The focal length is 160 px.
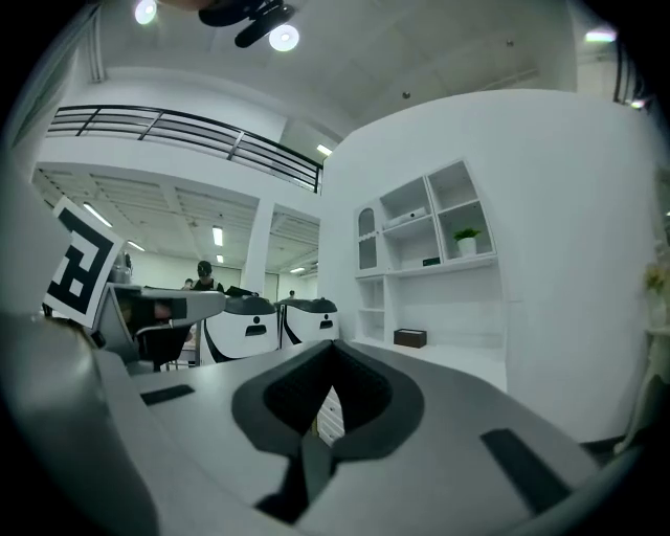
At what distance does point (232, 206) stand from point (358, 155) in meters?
2.164

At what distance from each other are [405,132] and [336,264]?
1699 mm

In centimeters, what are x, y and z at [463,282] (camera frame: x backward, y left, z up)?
(-83.5, -80.2, -10.1)

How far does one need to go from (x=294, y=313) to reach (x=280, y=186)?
1.782 metres

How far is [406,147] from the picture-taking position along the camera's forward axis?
1.286 metres

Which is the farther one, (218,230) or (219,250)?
(219,250)

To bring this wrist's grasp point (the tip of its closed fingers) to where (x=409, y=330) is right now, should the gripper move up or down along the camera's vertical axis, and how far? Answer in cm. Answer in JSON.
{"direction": "down", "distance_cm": 40.3}

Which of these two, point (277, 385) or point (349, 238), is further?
point (349, 238)

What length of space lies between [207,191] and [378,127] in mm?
2412

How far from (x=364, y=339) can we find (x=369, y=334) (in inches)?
3.18

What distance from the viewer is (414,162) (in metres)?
1.202

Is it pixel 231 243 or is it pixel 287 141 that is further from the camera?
pixel 231 243

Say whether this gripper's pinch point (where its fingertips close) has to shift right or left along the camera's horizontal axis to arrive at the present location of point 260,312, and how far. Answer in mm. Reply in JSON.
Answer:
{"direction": "left", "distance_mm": 530}

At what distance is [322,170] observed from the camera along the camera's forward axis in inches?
108.35

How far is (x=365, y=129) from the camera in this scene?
6.244ft

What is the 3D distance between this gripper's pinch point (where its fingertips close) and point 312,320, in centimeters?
130.2

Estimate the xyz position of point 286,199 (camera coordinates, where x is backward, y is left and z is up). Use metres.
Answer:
(-2.123, 0.712, 0.961)

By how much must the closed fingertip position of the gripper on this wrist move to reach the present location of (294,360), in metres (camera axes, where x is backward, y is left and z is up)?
(0.029, 0.016, 0.001)

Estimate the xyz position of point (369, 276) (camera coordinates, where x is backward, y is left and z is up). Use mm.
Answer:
(-1171, -250, -82)

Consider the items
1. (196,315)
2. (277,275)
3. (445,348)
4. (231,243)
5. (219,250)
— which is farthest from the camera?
(277,275)

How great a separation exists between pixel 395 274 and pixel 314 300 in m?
0.762

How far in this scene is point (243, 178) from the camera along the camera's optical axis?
1.760 metres

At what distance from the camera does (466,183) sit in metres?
0.842

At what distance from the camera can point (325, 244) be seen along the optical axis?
86.90 inches

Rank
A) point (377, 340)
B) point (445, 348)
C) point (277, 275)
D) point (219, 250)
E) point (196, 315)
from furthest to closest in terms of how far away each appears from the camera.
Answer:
point (277, 275), point (219, 250), point (377, 340), point (445, 348), point (196, 315)

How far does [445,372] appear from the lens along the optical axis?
0.059 meters

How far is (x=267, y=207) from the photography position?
194.0 centimetres
